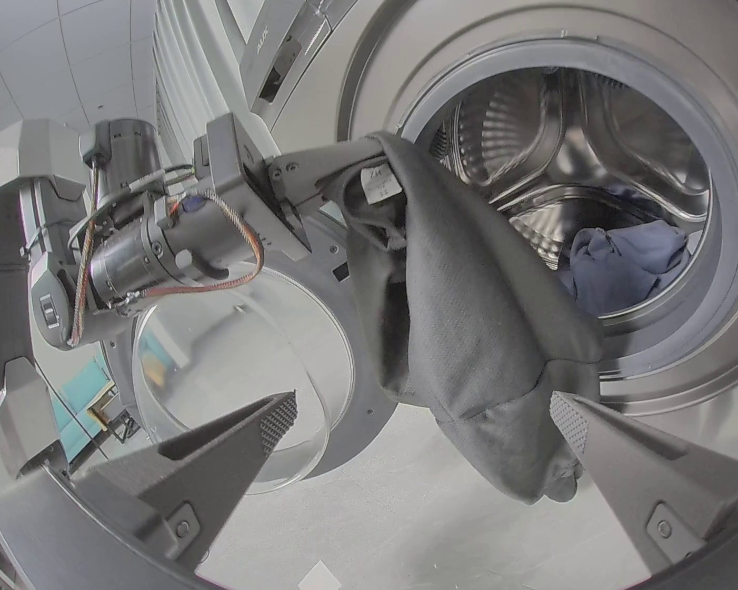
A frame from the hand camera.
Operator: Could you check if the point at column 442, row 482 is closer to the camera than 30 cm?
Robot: no
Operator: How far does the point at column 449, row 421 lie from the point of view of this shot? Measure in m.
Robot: 0.170
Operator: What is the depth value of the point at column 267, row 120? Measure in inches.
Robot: 13.3
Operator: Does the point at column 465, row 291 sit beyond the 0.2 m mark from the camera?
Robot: no
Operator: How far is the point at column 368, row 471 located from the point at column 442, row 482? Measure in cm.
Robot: 20.5
